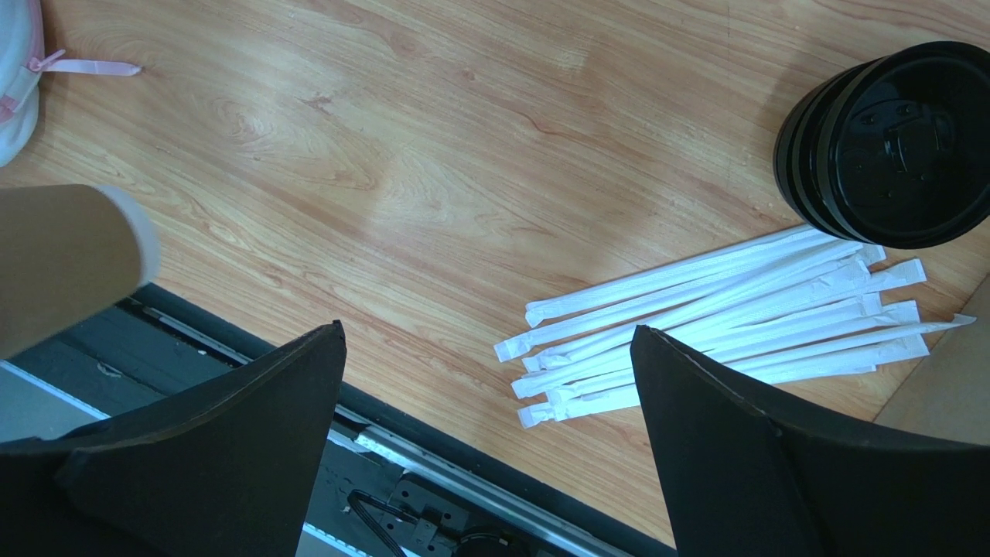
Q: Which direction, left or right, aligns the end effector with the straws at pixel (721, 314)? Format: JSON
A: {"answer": "right"}
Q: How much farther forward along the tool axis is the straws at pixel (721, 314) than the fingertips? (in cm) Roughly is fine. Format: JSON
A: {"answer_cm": 11}
